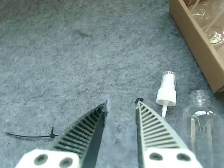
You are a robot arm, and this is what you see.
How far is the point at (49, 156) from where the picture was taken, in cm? Roughly 7.6 cm.
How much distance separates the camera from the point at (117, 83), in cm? I'd say 22.7 cm.
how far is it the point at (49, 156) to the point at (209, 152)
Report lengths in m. About 0.173 m, straight-line.
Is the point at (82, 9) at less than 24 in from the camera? Yes.
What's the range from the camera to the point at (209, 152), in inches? 6.8 in or so.
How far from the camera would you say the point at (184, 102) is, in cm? Around 19.9 cm.
